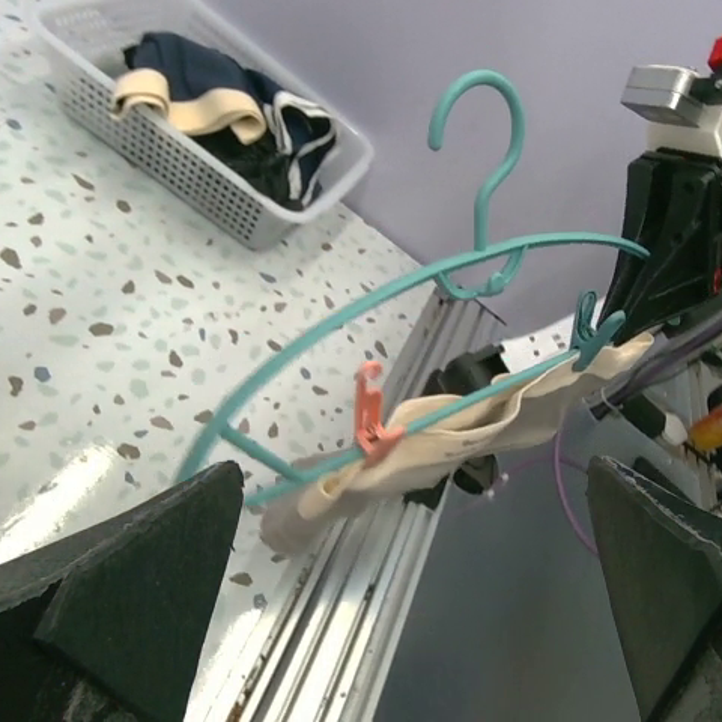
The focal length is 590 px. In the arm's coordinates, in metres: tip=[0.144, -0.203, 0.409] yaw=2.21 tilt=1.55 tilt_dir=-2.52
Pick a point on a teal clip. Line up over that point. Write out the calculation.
Teal clip: pixel (585, 342)
Where the gripper would land: (112, 714)
Gap right in the image ≈ 0.173 m
Gap up in the image ≈ 0.187 m
Image right, in the arm's axes = (cos(yaw), sin(yaw)) = (cos(2.21), sin(2.21)) = (-0.597, 0.803)
Image up, in the arm's axes = (-sin(yaw), cos(yaw)) = (-0.803, -0.597)
Move = gap right × image right + gap up × image up = 0.173 × (-0.597, 0.803) + 0.187 × (-0.803, -0.597) = (-0.253, 0.027) m
Goal = tip + move = (0.144, -0.203) + (-0.253, 0.027) = (-0.109, -0.176) m
Length of the move = √((-0.253)² + 0.027²) = 0.254 m
Lined up before the move (within 0.02 m)? 0.254 ≥ 0.02, so no
